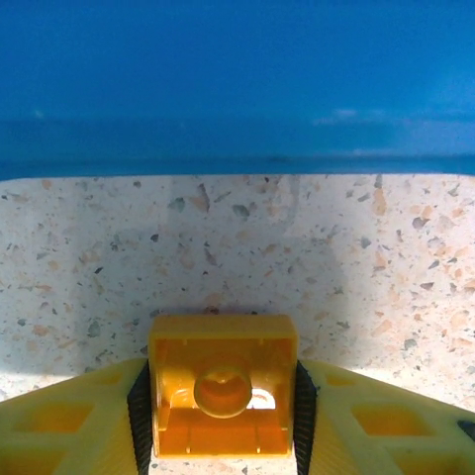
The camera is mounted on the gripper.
Do you know how wide the orange lego @ (221, 368) is?
Answer: about 1.3 in
Need depth of the blue tray @ (18, 88) from the camera.
Answer: about 3.2 in
Determine the distance from the blue tray @ (18, 88) to the orange lego @ (221, 368).
Answer: about 2.9 in
